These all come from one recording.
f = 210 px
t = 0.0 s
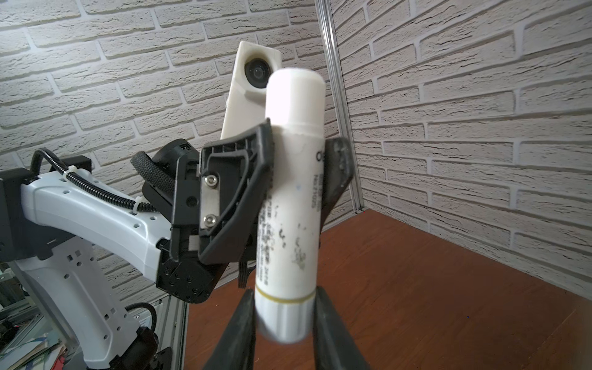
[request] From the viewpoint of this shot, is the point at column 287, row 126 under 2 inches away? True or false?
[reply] false
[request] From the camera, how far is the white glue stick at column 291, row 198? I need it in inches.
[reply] around 2.8 inches
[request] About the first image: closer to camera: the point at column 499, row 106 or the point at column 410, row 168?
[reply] the point at column 499, row 106
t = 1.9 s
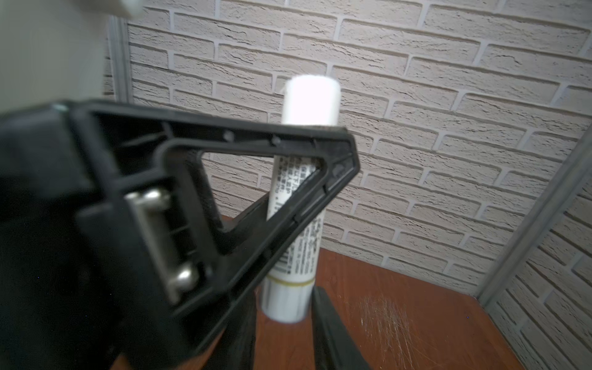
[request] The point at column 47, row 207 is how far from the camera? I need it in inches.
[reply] around 1.7 inches
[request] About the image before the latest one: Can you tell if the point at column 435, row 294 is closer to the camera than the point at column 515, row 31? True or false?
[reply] false
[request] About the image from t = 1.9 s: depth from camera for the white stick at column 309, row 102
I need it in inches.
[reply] around 3.1 inches
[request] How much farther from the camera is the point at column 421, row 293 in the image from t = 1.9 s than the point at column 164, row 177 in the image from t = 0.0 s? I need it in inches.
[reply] 15.1 inches
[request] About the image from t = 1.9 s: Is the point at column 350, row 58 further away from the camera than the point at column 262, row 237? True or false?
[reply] true
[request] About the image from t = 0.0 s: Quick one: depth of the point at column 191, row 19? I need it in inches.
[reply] around 22.9 inches
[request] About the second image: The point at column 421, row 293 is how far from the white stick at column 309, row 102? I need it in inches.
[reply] around 27.5 inches
